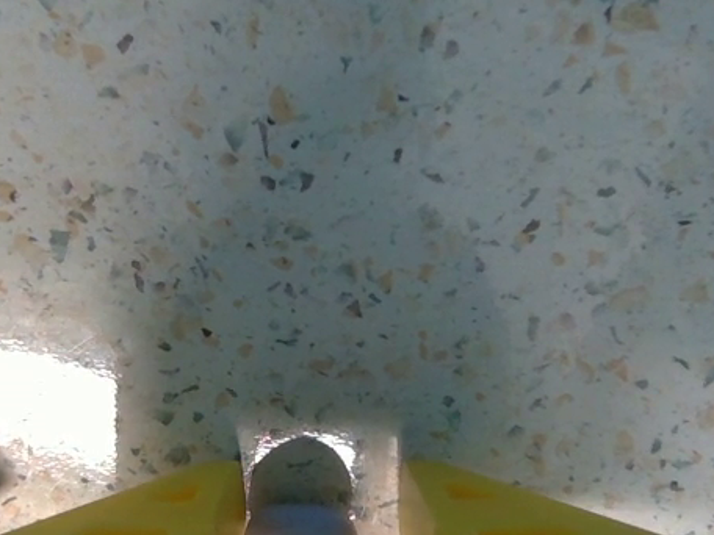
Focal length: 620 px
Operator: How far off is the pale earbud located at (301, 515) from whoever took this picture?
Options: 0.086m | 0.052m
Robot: 0.086m
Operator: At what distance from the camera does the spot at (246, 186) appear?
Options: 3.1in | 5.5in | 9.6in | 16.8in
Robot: 3.1in
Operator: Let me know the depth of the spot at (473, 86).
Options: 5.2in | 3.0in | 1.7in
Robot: 3.0in
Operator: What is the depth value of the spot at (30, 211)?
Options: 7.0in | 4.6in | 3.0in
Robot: 3.0in
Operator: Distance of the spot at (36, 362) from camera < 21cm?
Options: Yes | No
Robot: Yes
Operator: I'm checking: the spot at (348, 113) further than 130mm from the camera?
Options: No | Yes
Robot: No
